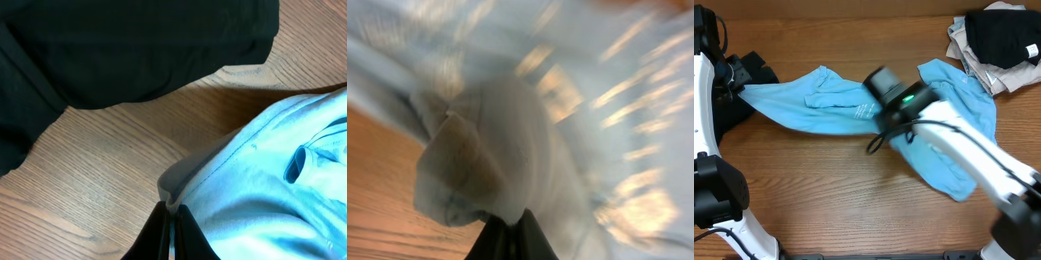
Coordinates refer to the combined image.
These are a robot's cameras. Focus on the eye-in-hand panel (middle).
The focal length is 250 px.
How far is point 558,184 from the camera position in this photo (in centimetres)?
24.4

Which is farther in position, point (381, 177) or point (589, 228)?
point (589, 228)

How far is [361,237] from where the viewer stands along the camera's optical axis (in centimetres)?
23.6

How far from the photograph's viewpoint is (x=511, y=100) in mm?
232

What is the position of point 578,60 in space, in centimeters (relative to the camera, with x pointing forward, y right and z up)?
(23.5, 5.4, 6.6)

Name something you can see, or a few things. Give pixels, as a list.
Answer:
- shirt (498,148)

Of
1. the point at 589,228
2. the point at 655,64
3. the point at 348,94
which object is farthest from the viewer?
the point at 589,228

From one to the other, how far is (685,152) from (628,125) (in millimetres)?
71

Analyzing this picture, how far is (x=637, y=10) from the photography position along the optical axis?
0.226m

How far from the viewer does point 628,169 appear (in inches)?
10.01

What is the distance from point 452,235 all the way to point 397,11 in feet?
0.707

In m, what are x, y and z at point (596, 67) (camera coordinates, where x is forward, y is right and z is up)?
(0.236, 0.071, 0.059)

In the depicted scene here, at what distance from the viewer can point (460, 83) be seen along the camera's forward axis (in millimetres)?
226

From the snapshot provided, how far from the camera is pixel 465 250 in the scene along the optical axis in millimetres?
249

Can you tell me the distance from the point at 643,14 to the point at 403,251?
0.324 meters

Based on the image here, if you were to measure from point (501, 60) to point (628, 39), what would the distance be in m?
0.119

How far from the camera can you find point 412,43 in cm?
21.4

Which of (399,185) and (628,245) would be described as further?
(628,245)
